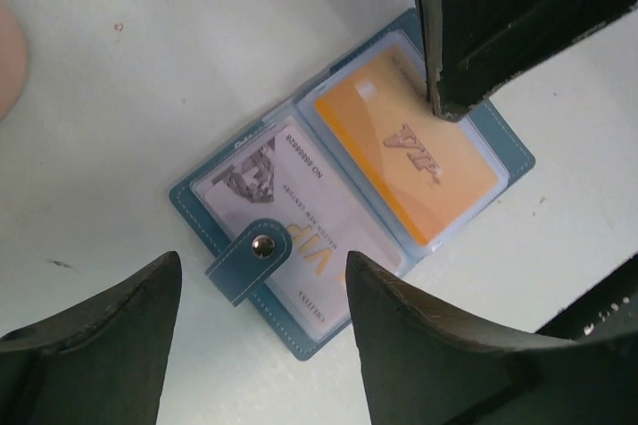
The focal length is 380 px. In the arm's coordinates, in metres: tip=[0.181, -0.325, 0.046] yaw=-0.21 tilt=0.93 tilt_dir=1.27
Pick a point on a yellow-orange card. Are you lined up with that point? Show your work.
Yellow-orange card: at (429, 171)
Going straight down, the gripper lands at: (259, 258)
Error right in the picture ≈ 0.083 m
Error up in the picture ≈ 0.039 m
Picture right, in the arm's axes = (cos(yaw), sin(yaw)) = (cos(-0.21), sin(-0.21)) = (0.978, -0.208)
Picture up, in the arm's axes = (-sin(yaw), cos(yaw)) = (0.208, 0.978)
Move = error right × picture right + error up × picture up = 0.083 × (0.978, -0.208) + 0.039 × (0.208, 0.978) = (0.089, 0.021) m
New position = tip + move = (0.181, -0.325) + (0.089, 0.021) = (0.270, -0.304) m
Length of the move = √(0.089² + 0.021²) = 0.091 m
Lined up (within 0.02 m)? 0.091 ≥ 0.02, so no
